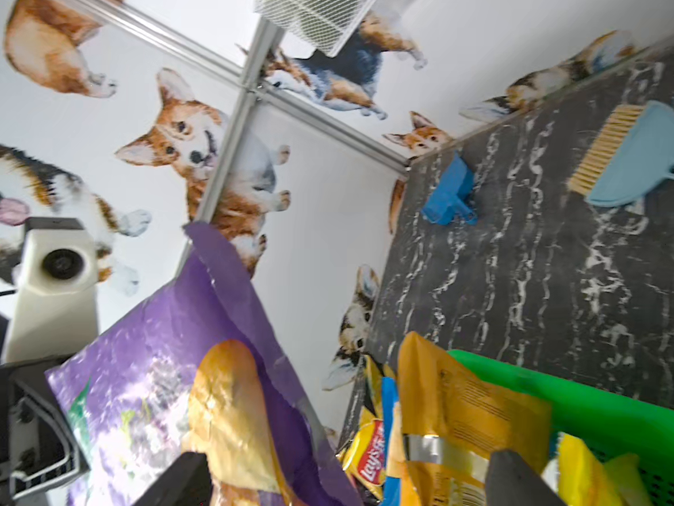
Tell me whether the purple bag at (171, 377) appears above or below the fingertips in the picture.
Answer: Above.
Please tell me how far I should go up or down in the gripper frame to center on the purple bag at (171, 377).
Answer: Down 0.033 m.
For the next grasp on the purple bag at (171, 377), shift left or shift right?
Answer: Left.
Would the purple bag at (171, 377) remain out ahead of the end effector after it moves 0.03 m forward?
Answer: Yes.
